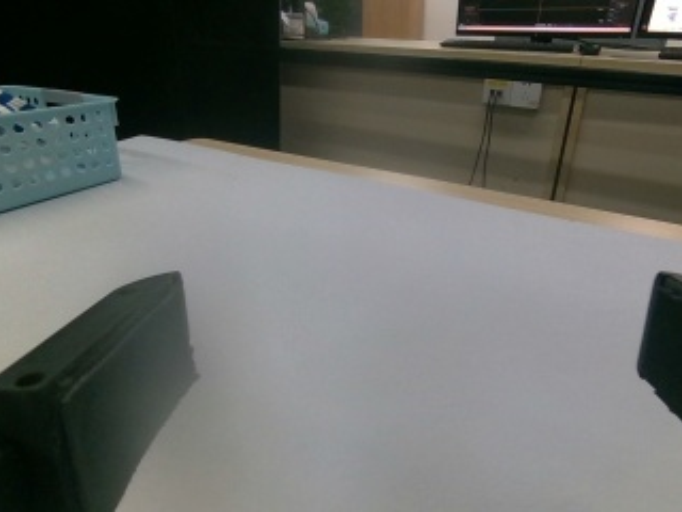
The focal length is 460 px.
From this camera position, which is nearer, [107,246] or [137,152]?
[107,246]

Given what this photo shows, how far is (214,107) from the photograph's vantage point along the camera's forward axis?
1.226m

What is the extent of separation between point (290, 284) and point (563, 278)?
0.615ft

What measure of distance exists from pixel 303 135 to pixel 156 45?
2.613 feet

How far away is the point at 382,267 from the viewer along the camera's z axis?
32.9 cm

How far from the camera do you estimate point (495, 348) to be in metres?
0.248

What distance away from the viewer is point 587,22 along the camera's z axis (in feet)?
4.850

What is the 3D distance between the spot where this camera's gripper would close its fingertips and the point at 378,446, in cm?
11.1

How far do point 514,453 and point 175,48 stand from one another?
1.139 m

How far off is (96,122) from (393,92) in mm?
1221

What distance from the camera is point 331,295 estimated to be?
11.81 inches

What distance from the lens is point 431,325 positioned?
0.269 metres

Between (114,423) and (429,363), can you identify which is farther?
(429,363)

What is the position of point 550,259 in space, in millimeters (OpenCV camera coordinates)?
(158, 3, 339)

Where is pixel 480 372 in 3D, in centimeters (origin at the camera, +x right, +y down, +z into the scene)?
(7.2, 5.9, 23.3)

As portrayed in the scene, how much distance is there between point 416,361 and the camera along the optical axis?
241 mm

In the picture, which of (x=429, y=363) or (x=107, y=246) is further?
(x=107, y=246)

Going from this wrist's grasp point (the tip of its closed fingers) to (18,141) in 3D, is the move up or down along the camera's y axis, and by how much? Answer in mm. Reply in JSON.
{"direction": "up", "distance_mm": 107}

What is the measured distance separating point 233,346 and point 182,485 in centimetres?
8.3

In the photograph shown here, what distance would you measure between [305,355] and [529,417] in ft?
0.376

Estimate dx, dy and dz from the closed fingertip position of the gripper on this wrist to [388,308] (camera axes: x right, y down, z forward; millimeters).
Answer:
(14, 26, 174)

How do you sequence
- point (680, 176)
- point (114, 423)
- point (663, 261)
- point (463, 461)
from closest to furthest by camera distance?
point (114, 423)
point (463, 461)
point (663, 261)
point (680, 176)

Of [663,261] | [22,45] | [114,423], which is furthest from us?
[22,45]

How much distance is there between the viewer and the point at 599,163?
133.9cm

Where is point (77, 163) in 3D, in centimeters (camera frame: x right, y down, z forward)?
(-25.9, -9.2, 47.3)

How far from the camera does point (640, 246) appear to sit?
357 millimetres

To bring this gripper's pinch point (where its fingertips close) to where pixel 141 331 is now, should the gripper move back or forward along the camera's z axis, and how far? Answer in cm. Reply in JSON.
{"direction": "back", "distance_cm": 4.0}
